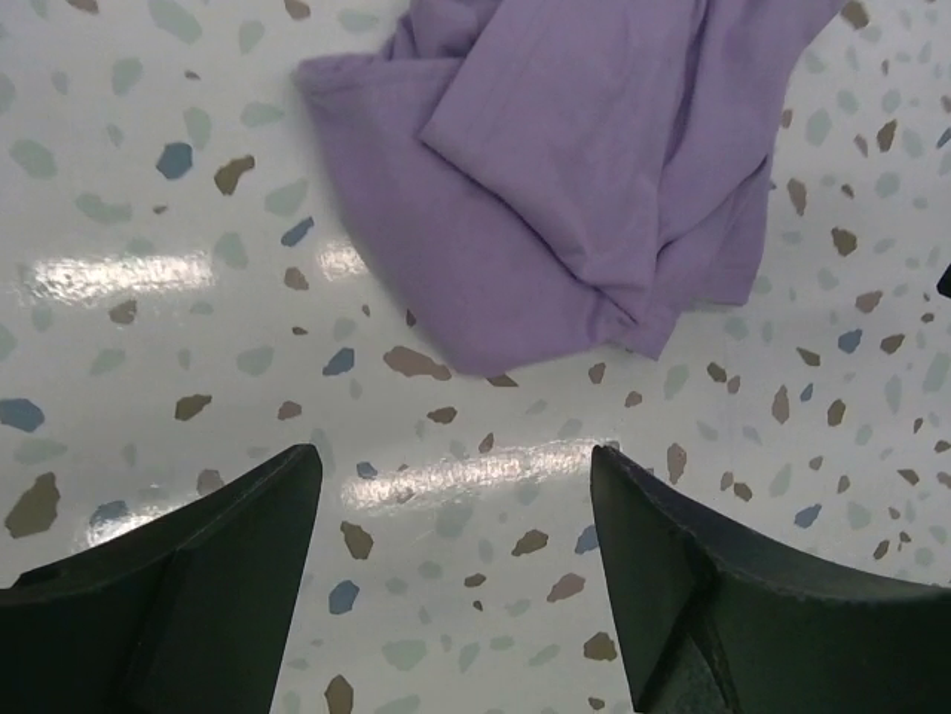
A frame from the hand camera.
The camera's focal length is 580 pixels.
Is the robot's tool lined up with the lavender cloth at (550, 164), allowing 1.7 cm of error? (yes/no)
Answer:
no
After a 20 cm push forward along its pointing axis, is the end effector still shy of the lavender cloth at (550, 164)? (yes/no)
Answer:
no
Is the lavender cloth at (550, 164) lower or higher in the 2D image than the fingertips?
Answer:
higher
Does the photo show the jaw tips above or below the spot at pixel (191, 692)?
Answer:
above
